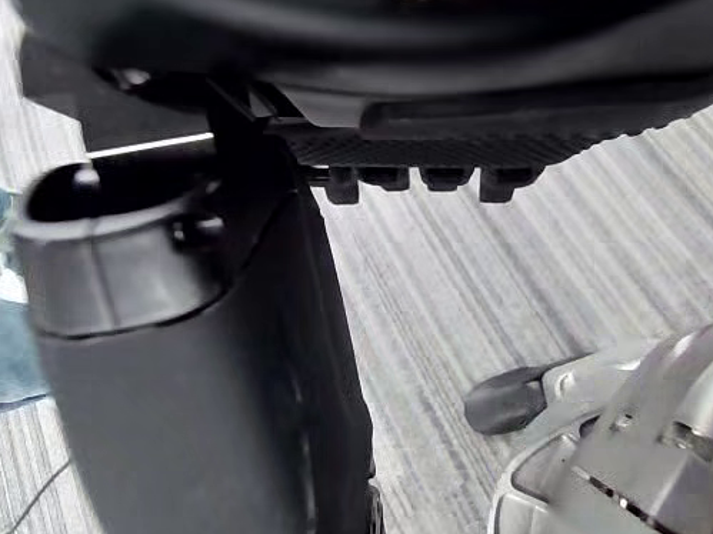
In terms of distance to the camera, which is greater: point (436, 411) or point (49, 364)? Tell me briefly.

Point (436, 411), I'd say.

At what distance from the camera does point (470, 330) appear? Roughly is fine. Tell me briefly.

Close to 53 cm.

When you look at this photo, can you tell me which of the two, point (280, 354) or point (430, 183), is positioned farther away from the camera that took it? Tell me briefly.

Point (430, 183).

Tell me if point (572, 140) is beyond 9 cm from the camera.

no

